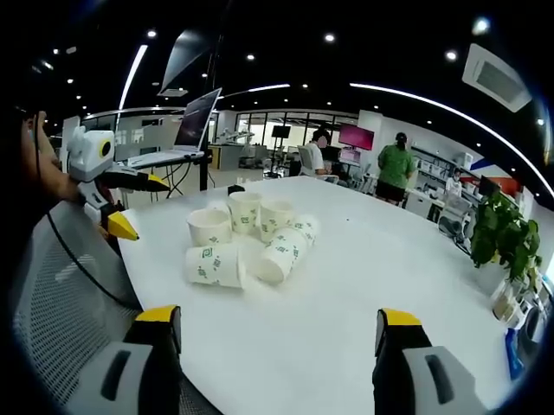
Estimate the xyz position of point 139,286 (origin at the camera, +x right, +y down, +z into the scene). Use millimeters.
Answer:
(-221, 103, 217)

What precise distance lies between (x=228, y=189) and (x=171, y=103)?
6.039m

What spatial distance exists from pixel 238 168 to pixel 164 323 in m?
5.521

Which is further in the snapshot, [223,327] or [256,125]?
[256,125]

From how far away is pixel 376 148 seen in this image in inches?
164.20

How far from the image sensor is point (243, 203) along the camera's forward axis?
1.265ft

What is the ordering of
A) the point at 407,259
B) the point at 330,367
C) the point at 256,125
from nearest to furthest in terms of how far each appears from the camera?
the point at 330,367
the point at 407,259
the point at 256,125

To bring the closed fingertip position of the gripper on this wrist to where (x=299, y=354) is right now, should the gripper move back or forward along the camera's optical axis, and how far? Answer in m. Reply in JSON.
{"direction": "forward", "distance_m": 0.049}

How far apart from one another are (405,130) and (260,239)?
543.7 cm

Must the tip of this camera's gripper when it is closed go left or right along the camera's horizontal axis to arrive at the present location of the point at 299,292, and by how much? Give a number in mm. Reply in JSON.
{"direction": "right", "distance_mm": 24}

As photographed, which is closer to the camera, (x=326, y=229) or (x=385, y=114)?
(x=326, y=229)

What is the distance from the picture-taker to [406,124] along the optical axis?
11.644 feet

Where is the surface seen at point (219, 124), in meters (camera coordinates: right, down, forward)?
(-1.862, -3.130, 4.993)

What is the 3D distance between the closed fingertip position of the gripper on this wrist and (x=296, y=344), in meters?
0.116

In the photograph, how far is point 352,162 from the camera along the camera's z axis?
9.421ft

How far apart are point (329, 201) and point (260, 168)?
15.746ft

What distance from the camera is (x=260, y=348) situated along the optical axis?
179 mm

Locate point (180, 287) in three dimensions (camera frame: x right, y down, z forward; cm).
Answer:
(-15.2, 10.1, 24.3)

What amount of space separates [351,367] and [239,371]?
0.133 meters

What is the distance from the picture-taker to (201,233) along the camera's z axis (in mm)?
265

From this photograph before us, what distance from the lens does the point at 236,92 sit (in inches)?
163.29

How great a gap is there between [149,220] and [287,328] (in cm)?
43.7

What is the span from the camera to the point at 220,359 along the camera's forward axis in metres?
0.156

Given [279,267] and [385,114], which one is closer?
[279,267]

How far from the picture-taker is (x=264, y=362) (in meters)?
0.162

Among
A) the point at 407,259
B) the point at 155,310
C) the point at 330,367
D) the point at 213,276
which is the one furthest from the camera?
the point at 407,259

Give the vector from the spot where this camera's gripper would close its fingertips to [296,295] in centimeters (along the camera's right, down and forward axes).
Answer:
(1.8, 5.9, 14.4)
